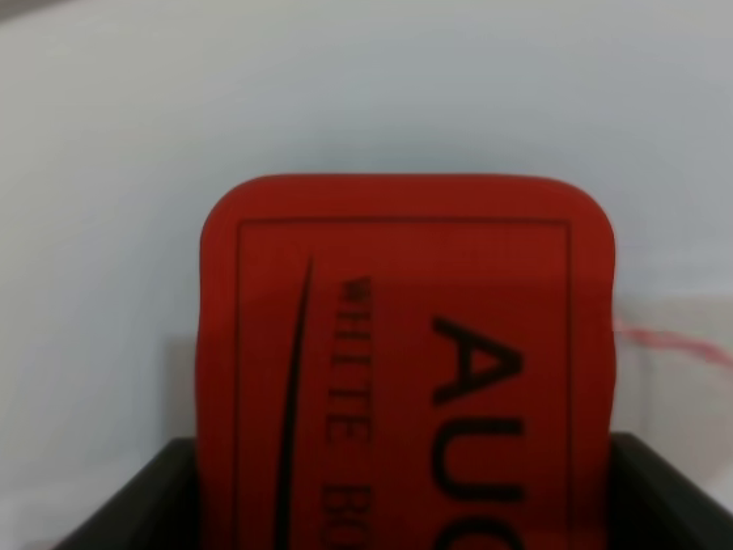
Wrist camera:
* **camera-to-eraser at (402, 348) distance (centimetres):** 10
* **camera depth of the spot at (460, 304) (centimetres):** 10
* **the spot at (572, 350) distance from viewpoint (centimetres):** 10
